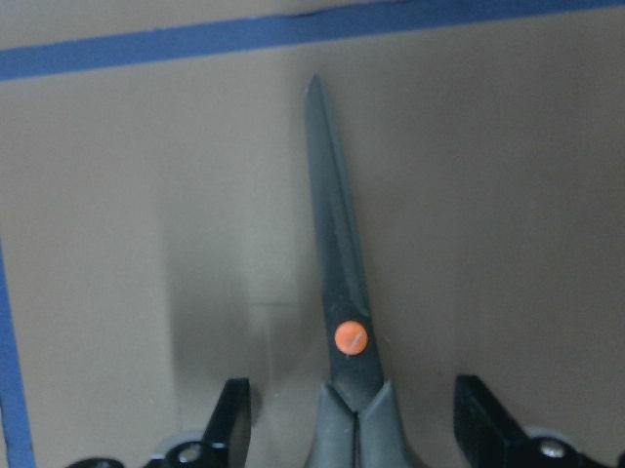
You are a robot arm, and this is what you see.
What is the distance between the camera and the surface at (521, 154)?
=> 5.5 inches
What's the camera's distance to the surface at (224, 331)?
=> 6.0 inches
What's the camera's distance to the surface at (3, 414)?
=> 6.3 inches
please estimate depth for the surface at (212, 261)
=> 5.9 inches
Is the camera more than 9 inches away from the surface at (486, 366)?
=> nope
Estimate the camera's range to the surface at (194, 285).
=> 6.0 inches
